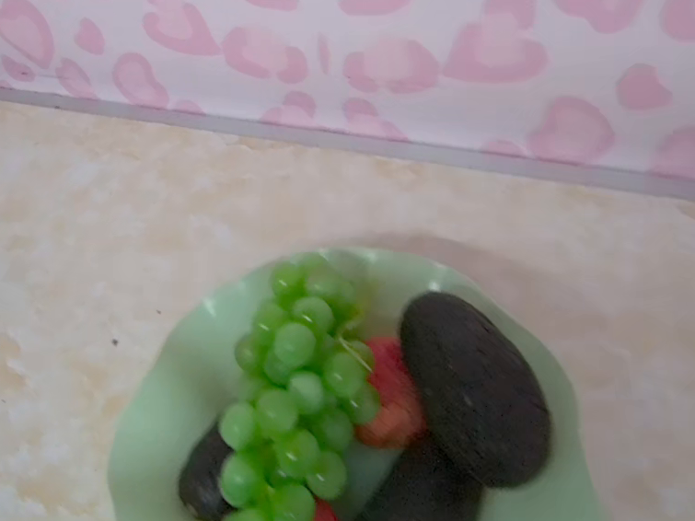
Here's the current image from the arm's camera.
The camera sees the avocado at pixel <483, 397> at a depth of 28 cm.
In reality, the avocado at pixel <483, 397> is 5 cm wide.
